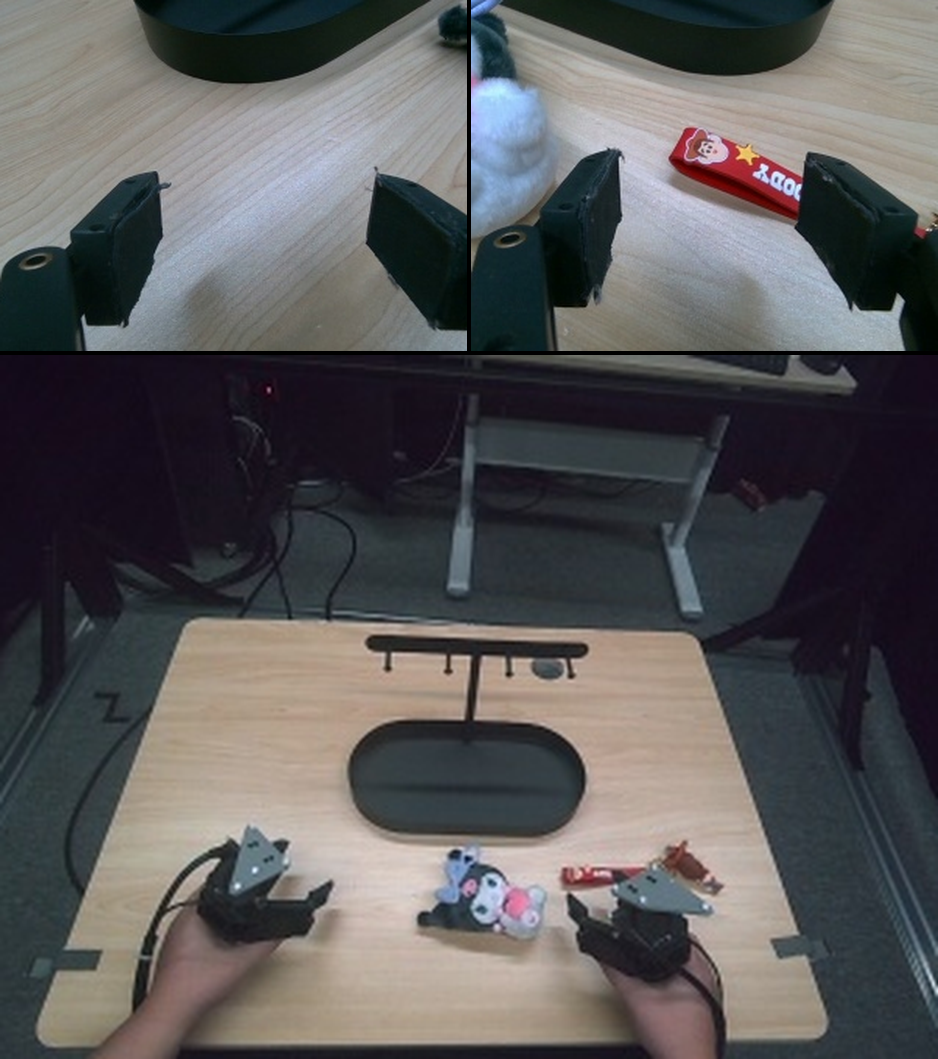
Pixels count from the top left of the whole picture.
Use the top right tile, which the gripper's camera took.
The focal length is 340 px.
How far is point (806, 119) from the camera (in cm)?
17.3
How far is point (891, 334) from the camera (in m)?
0.116
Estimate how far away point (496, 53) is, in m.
0.134
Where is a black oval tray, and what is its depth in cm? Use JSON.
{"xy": [704, 51], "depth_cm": 17.7}
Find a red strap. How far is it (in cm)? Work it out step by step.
Pixel: (734, 169)
Edges: (729, 194), (749, 145)
Size in the image = √((749 - 729)² + (194 - 145)²) = 53 px
True size ≈ 2.2 cm
Distance = focal length × true size / size in the image = 340 × 2.2 / 53 = 14.1 cm
